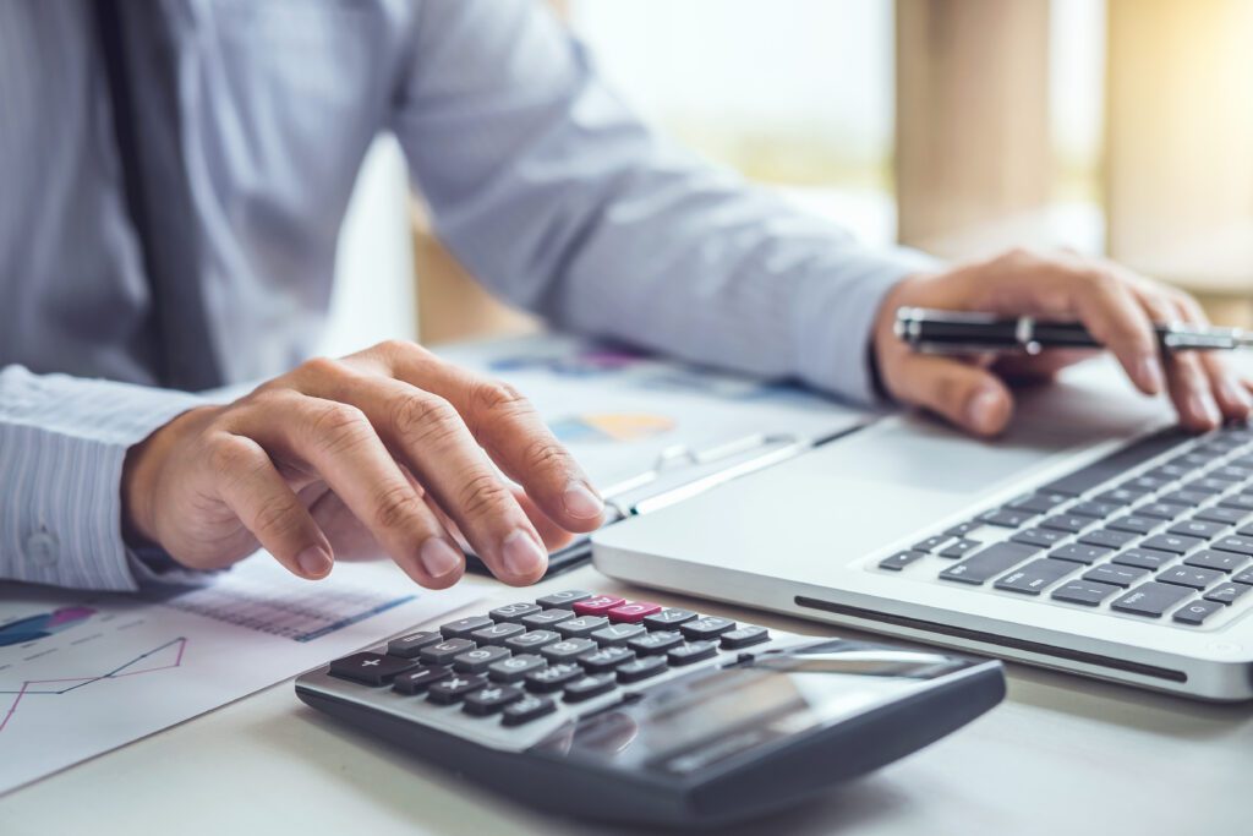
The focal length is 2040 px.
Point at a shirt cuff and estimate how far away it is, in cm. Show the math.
Pixel: (848, 318)
Endpoints: (815, 386), (882, 250)
Span in the image = √((882 - 815)² + (386 - 250)²) = 152 px
Actual span ≈ 7.6 cm
Distance from the camera = focal length × actual span / span in the image = 2040 × 7.6 / 152 = 102.0 cm
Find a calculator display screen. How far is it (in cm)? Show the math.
Pixel: (748, 706)
Endpoints: (537, 747), (962, 661)
Span in the image = √((962 - 537)² + (747 - 661)²) = 434 px
Actual span ≈ 11.8 cm
Distance from the camera = focal length × actual span / span in the image = 2040 × 11.8 / 434 = 55.5 cm
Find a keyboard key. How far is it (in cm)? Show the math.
Pixel: (989, 563)
Endpoints: (942, 578), (1038, 546)
Span in the image = √((1038 - 942)² + (578 - 546)²) = 101 px
Actual span ≈ 3.2 cm
Distance from the camera = focal length × actual span / span in the image = 2040 × 3.2 / 101 = 64.6 cm
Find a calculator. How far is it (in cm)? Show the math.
Pixel: (646, 704)
Endpoints: (296, 689), (992, 704)
Span in the image = √((992 - 296)² + (704 - 689)²) = 696 px
Actual span ≈ 19.3 cm
Distance from the camera = focal length × actual span / span in the image = 2040 × 19.3 / 696 = 56.6 cm
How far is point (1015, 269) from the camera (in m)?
0.938
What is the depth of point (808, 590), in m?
0.655
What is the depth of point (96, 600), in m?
0.733
